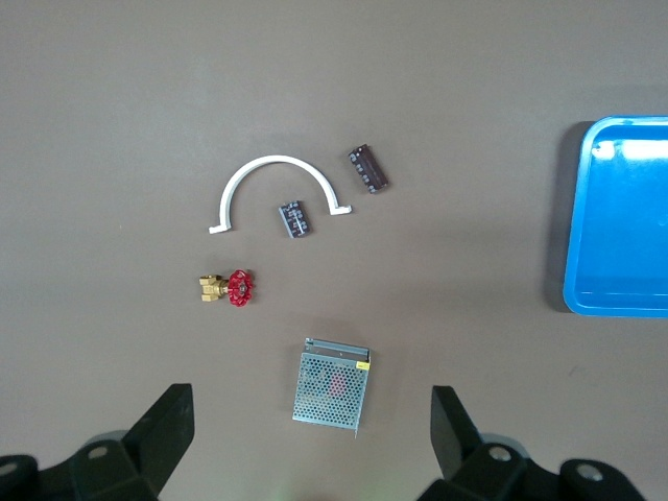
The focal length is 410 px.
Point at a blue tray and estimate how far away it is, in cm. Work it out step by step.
Position in the image: (618, 245)
Endpoints: (615, 117), (615, 315)
Span in the image = 315 - 117 = 198 px
Real span ≈ 26.2 cm
Distance = focal length · real span / span in the image = 410 · 26.2 / 198 = 54.3 cm
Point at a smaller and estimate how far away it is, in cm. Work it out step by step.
Position in the image: (362, 159)
Endpoints: (356, 148), (381, 189)
Span in the image = √((381 - 356)² + (189 - 148)²) = 48 px
Real span ≈ 6.3 cm
Distance = focal length · real span / span in the image = 410 · 6.3 / 48 = 53.8 cm
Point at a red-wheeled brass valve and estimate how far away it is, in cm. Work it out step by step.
Position in the image: (237, 286)
Endpoints: (203, 293), (253, 286)
Span in the image = √((253 - 203)² + (293 - 286)²) = 50 px
Real span ≈ 7.2 cm
Distance = focal length · real span / span in the image = 410 · 7.2 / 50 = 59.0 cm
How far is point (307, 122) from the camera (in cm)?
55.3
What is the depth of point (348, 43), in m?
0.531
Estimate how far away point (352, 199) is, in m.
0.569
